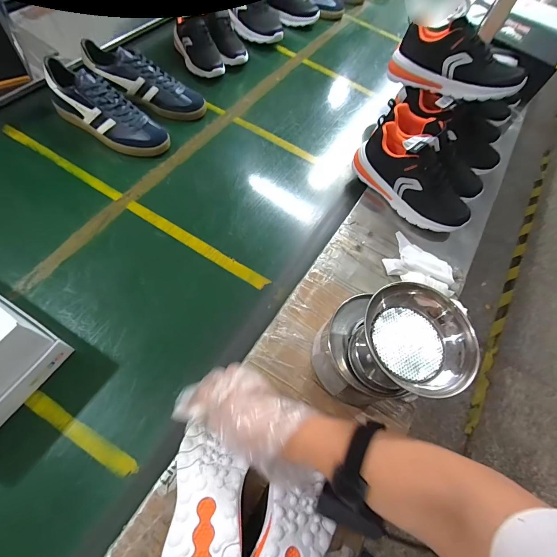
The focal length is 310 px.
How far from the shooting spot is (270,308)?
1.859 ft

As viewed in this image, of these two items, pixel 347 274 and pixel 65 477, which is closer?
pixel 65 477

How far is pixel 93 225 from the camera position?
60.2 cm

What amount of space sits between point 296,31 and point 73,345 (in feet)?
3.975

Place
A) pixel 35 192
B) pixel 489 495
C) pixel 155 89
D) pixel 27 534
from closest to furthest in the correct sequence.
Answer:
pixel 489 495
pixel 27 534
pixel 155 89
pixel 35 192

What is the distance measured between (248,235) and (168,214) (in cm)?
16.8

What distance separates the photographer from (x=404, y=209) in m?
0.670

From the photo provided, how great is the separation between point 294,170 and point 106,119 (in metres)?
0.426

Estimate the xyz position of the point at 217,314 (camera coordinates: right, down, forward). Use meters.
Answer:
(-0.109, 0.065, 0.558)

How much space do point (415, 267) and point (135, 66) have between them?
755mm

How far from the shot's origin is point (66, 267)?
0.565 m

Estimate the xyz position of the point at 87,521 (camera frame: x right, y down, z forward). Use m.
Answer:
(-0.250, 0.319, 0.406)

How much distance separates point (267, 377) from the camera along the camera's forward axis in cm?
48.2

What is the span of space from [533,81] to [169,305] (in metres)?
1.232

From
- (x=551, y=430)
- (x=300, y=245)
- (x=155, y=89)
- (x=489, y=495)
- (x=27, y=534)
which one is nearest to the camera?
(x=489, y=495)

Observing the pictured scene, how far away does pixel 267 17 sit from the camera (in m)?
0.967

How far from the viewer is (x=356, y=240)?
0.638 m

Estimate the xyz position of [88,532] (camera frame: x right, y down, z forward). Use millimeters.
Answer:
(-246, 330, 401)

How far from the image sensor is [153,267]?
57.8 cm

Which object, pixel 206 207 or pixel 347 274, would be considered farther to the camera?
pixel 206 207

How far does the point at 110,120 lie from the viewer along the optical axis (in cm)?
67.0

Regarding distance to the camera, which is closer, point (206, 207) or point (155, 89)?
point (206, 207)

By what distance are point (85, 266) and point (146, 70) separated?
0.484 meters
